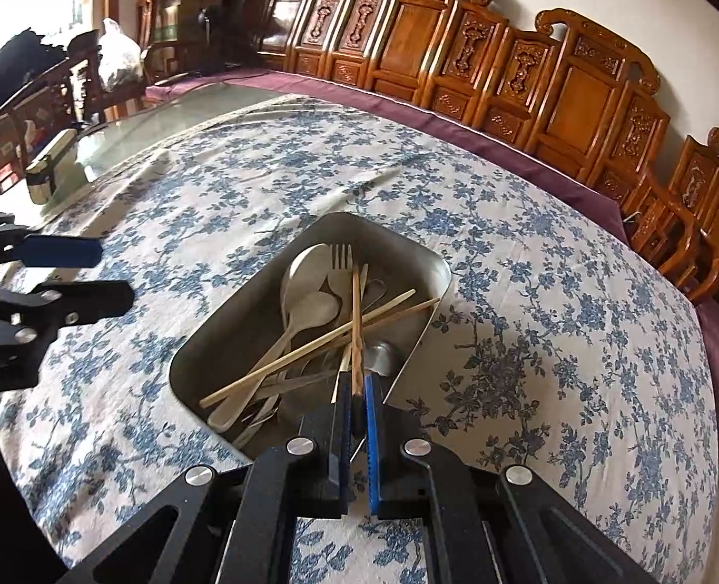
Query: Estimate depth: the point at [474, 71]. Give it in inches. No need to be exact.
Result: approximately 38 in
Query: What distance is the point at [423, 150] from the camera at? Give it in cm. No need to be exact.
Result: approximately 54 cm
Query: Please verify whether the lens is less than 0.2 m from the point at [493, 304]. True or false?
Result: false
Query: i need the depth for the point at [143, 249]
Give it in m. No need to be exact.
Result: approximately 0.29 m
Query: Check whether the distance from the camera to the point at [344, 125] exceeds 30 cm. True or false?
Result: true
